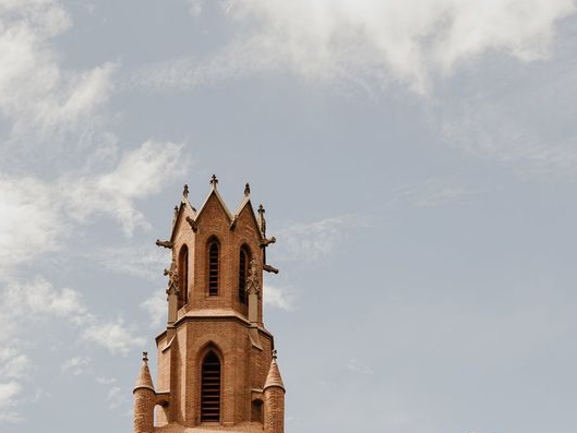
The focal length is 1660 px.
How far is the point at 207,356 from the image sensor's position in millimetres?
63832

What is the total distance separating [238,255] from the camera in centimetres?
6639

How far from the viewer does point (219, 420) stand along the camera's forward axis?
61823 mm

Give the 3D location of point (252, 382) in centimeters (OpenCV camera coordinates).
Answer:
(-138, 634, 6344)

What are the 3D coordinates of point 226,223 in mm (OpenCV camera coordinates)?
(-2512, 265, 66941)

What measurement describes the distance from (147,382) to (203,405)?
2266mm

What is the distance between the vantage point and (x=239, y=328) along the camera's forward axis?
64.4 metres

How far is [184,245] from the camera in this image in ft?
220

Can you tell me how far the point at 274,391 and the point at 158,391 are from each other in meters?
4.73

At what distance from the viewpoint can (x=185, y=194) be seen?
68.9 m

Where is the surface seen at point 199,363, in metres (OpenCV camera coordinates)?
(-3.43, 5.64, 63.49)

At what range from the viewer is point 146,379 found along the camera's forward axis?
62275 millimetres

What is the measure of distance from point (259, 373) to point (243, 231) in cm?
649

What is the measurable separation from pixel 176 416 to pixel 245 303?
20.4 ft

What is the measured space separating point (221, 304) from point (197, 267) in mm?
1937

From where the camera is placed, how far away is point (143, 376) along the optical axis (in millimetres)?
62305

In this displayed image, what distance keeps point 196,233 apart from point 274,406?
8903 mm

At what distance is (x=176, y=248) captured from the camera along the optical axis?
67.8m
